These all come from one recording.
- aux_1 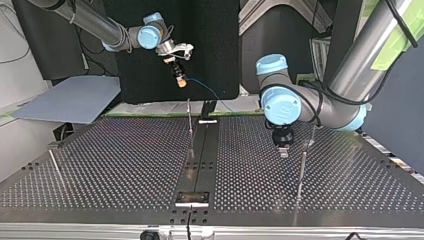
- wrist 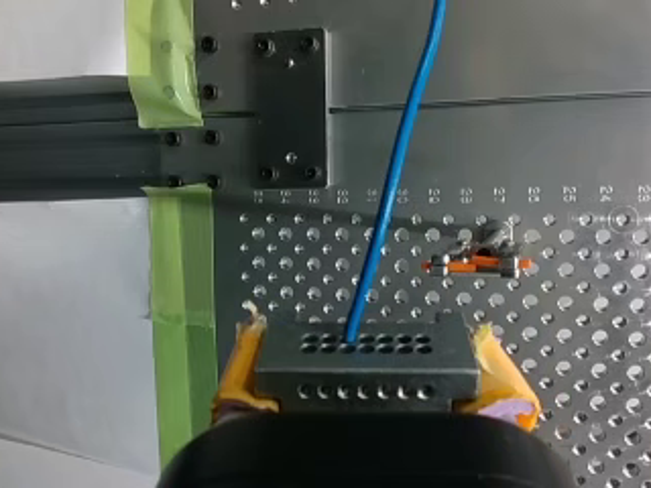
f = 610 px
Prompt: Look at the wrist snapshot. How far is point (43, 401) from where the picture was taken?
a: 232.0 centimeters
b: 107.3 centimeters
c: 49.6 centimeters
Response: c

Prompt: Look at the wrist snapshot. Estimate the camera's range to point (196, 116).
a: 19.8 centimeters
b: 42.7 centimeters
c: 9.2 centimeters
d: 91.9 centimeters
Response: b

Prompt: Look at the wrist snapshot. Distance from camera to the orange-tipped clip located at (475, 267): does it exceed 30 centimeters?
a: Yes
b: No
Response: b

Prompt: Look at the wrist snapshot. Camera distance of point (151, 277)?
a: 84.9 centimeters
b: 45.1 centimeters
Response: b

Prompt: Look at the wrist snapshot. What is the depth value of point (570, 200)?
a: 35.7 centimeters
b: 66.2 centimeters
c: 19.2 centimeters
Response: a

